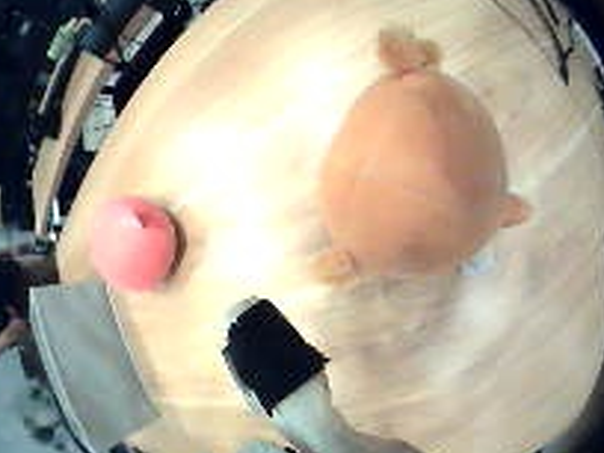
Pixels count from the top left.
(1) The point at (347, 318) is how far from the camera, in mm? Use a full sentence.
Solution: Relative to the camera, the point at (347, 318) sits at a depth of 195 mm.
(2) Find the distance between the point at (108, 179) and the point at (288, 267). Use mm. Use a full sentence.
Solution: As the crow flies, the point at (108, 179) to the point at (288, 267) is 414 mm.
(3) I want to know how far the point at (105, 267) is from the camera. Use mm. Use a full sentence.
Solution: Looking through the camera, the point at (105, 267) is about 191 mm away.
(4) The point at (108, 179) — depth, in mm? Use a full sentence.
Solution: The point at (108, 179) sits 334 mm from the camera.
